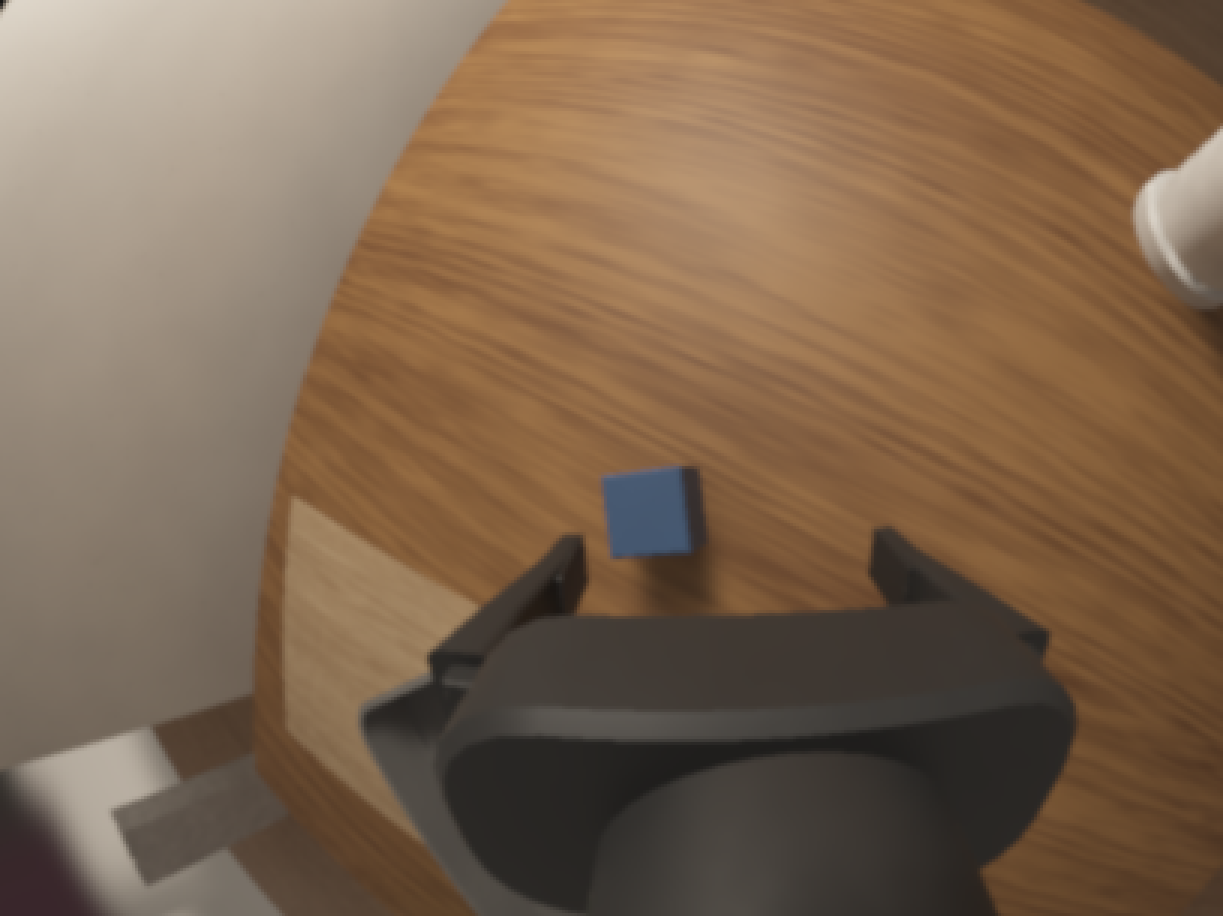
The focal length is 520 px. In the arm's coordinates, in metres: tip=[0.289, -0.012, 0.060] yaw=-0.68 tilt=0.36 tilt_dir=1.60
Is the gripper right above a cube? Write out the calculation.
Cube: pixel (656, 512)
Where the gripper would land: (769, 522)
Gap right in the image ≈ -0.049 m
Gap up in the image ≈ 0.008 m
Image right, in the arm's axes = (cos(yaw), sin(yaw)) = (cos(-0.68), sin(-0.68)) = (0.778, -0.629)
Image up, in the arm's axes = (-sin(yaw), cos(yaw)) = (0.629, 0.778)
Move = gap right · image right + gap up · image up = -0.049 · (0.778, -0.629) + 0.008 · (0.629, 0.778) = (-0.033, 0.037) m
Target = tip + move = (0.289, -0.012) + (-0.033, 0.037) = (0.256, 0.025) m
Length of the move = √((-0.033)² + 0.037²) = 0.050 m
Lined up (within 0.02 m)? 0.050 ≥ 0.02, so no
